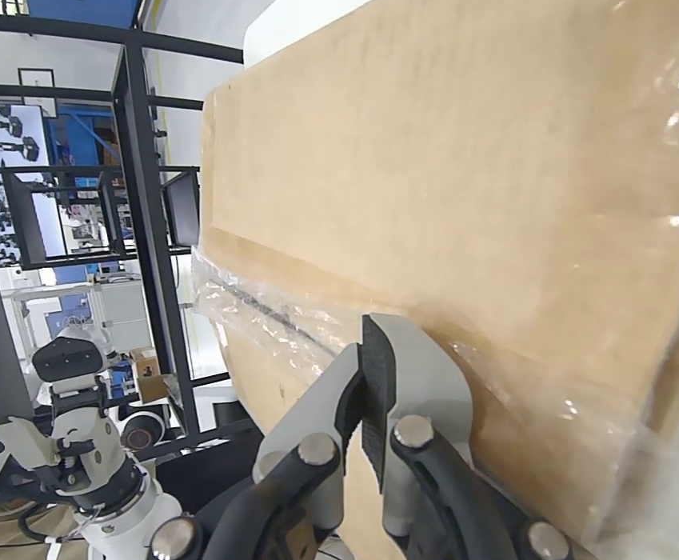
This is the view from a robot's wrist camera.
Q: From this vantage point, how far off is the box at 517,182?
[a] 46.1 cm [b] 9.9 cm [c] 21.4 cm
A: [b] 9.9 cm
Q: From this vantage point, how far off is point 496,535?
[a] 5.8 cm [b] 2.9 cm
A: [a] 5.8 cm
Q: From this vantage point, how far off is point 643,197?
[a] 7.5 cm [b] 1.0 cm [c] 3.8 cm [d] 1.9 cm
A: [a] 7.5 cm
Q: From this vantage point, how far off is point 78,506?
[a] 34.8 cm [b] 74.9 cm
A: [a] 34.8 cm
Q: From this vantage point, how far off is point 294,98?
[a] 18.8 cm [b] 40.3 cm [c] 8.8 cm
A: [a] 18.8 cm
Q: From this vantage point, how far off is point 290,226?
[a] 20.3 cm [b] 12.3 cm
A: [a] 20.3 cm
